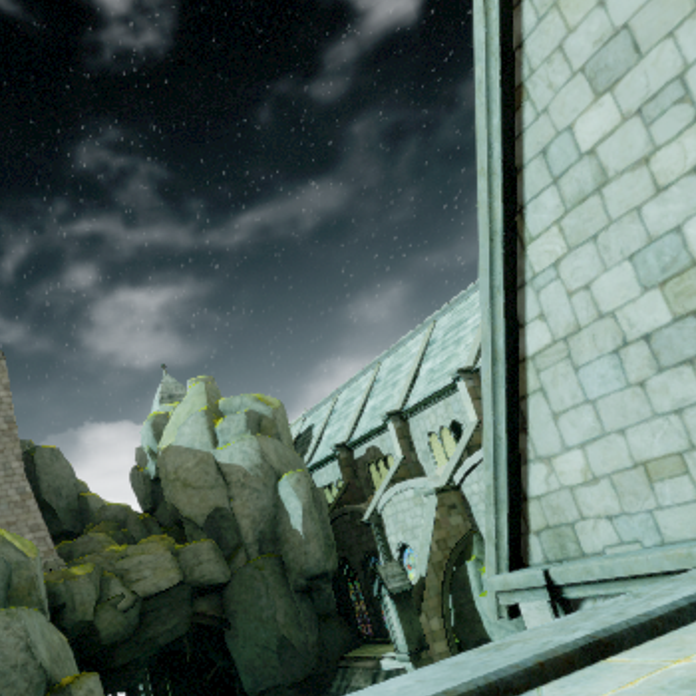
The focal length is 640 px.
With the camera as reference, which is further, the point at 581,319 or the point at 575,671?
the point at 581,319

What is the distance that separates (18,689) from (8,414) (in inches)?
706

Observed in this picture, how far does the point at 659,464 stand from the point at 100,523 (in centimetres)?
3340

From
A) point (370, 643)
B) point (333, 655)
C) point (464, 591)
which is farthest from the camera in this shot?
point (370, 643)

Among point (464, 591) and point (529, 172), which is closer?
point (529, 172)

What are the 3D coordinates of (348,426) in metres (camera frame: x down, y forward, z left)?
(5.39, 41.88, 0.16)

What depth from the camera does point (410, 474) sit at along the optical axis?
34.6 meters

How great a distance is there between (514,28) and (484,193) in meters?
1.48

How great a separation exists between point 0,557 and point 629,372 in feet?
64.4

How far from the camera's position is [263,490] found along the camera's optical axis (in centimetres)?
3250

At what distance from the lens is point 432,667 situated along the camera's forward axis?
2551 millimetres

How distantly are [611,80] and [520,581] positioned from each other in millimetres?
4473

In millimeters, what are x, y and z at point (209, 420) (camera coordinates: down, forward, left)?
(4276, 35265, 7984)

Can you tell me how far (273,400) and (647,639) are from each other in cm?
3515

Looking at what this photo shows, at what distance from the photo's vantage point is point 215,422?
35.5m

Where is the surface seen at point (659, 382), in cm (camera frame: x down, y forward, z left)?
(35, 567, -247)

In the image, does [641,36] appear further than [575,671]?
Yes

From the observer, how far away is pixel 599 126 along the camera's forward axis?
6060 mm

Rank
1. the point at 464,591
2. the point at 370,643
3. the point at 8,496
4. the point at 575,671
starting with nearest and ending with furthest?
1. the point at 575,671
2. the point at 464,591
3. the point at 8,496
4. the point at 370,643

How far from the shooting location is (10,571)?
61.9 ft

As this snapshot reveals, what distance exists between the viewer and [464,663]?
2490mm

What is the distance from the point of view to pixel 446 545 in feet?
86.3

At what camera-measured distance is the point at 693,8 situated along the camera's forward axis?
17.9 ft
